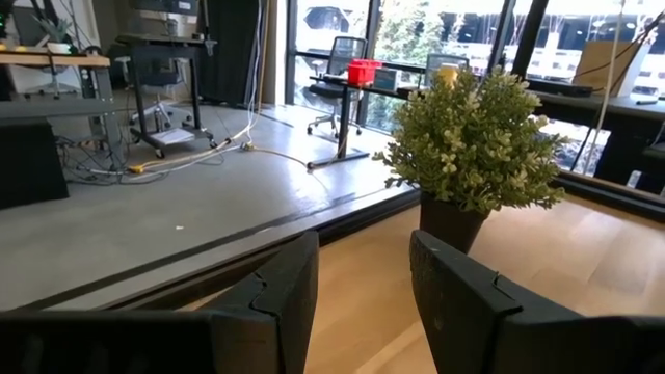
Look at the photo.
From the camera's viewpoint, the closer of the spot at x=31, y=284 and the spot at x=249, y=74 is the spot at x=31, y=284.
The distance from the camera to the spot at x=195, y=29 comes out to 2.52m.
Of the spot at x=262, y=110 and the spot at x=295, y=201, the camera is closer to the spot at x=295, y=201.
